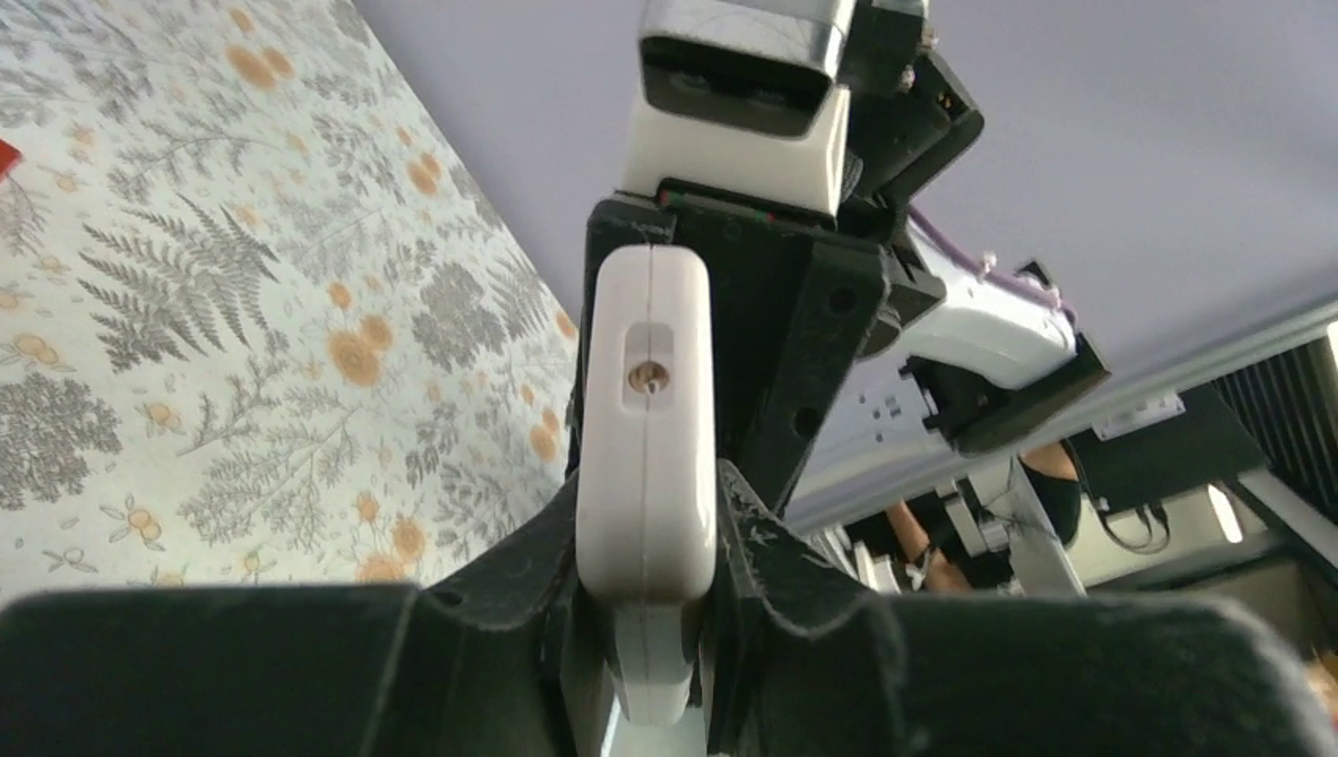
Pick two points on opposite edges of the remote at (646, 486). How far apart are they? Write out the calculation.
Physical size ≈ 1.8 cm
Opposite edges: (581, 486), (713, 486)
Size in pixels = 713 − 581 = 132 px
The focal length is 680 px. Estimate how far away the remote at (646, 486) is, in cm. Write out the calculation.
Distance = focal length × physical size ÷ size in pixels = 680 × 1.8 ÷ 132 = 9.3 cm
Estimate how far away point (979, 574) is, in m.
1.104
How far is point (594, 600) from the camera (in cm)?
8.6
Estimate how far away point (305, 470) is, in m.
0.420
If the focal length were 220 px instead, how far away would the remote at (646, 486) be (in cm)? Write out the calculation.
Distance = focal length × physical size ÷ size in pixels = 220 × 1.8 ÷ 132 = 3.0 cm
